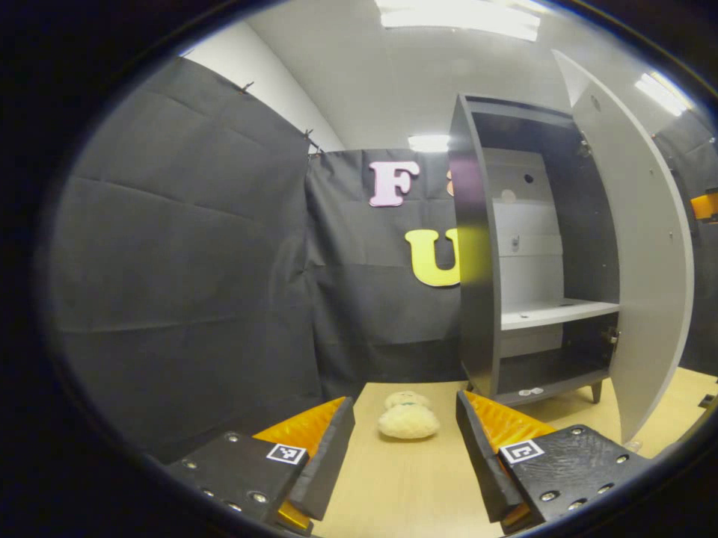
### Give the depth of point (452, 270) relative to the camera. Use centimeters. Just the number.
106.5

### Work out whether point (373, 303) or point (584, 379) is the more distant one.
point (373, 303)

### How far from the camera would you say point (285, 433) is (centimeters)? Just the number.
10.0

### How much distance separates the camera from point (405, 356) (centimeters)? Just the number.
101.3

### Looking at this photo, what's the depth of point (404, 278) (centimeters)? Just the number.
106.4

